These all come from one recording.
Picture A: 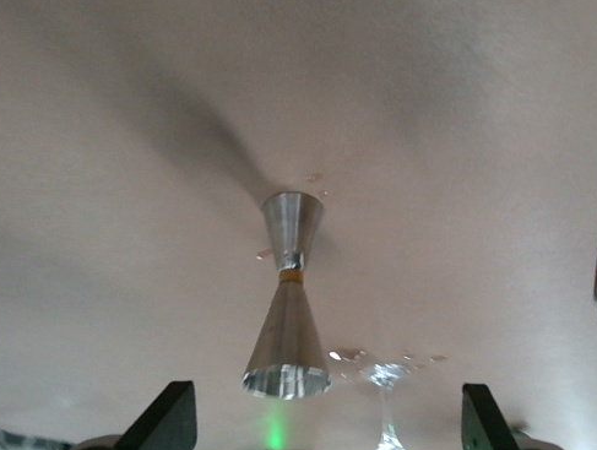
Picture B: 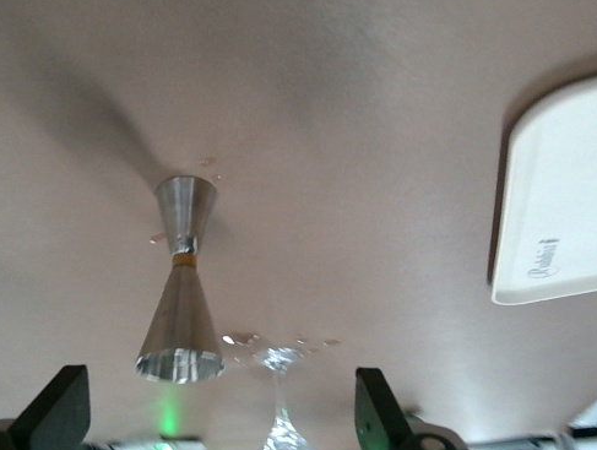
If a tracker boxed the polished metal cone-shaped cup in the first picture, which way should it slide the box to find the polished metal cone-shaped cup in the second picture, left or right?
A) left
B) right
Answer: A
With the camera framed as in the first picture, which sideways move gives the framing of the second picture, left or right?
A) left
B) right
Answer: B
